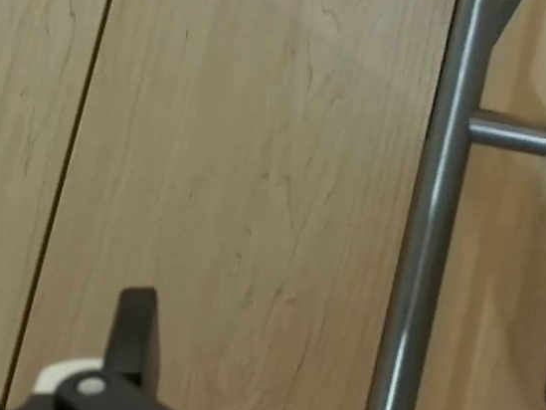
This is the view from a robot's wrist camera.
The distance between the camera and point <281, 296> comes out to 0.513m.
The distance between the lens and point <4, 134> is 0.531m.
The image puts point <261, 385> at a depth of 0.503m.
In this image, the depth of point <250, 105> is roughly 0.535m.
